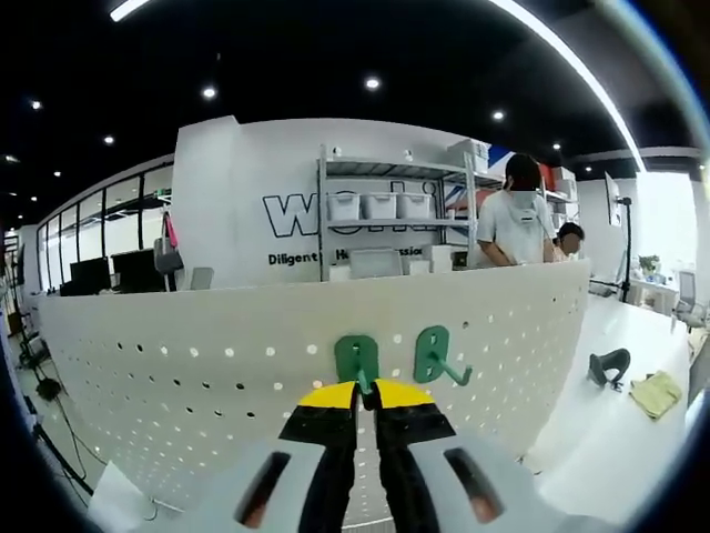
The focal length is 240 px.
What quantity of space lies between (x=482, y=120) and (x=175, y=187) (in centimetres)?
385.5

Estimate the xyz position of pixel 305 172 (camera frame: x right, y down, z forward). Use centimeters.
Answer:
(-59.3, -107.5, 233.6)

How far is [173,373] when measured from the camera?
11.0cm

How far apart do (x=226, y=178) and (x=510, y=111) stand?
11.657ft

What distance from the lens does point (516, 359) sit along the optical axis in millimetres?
175

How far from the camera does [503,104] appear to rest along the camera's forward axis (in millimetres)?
1965

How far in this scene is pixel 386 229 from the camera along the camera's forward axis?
102.04 inches

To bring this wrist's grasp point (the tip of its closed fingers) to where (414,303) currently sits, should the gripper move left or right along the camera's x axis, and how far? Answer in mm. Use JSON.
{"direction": "right", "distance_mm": 35}

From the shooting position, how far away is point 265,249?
2.354 m

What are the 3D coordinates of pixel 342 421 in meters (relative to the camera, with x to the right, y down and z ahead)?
(-0.007, 0.053, 0.072)

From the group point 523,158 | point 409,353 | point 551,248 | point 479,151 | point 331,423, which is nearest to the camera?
point 331,423

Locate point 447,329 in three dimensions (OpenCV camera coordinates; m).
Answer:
(0.059, 0.039, 0.148)

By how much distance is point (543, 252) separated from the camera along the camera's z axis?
44.55 inches

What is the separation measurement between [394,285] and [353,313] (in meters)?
0.028

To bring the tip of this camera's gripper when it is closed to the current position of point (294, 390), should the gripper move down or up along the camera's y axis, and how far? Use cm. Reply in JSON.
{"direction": "down", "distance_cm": 2.4}

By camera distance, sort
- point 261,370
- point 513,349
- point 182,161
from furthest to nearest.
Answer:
point 182,161, point 513,349, point 261,370

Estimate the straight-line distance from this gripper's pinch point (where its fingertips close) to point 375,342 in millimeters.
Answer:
18

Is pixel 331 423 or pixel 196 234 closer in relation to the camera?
pixel 331 423

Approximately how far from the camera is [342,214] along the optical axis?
1.978 metres

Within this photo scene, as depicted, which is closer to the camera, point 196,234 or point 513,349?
point 513,349

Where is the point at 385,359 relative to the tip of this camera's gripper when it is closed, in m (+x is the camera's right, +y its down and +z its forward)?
(0.018, 0.004, 0.016)

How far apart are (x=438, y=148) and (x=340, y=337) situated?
321.6 cm

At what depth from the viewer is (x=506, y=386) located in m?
0.180

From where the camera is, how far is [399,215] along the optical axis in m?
2.088

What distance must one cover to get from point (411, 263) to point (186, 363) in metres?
2.302

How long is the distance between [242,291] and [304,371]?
0.195ft
